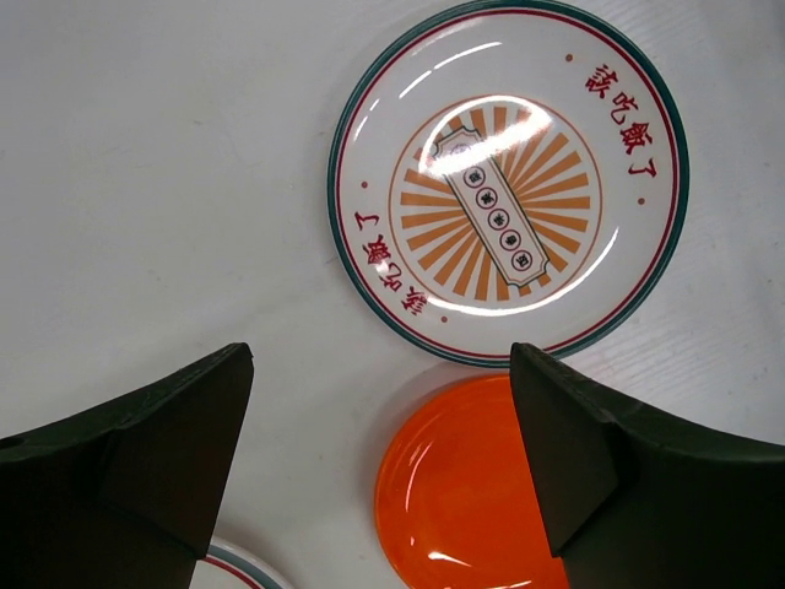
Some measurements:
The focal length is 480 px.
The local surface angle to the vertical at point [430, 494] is 84°.
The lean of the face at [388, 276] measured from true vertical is 69°.
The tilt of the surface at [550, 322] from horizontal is 19°.
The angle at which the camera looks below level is 81°.
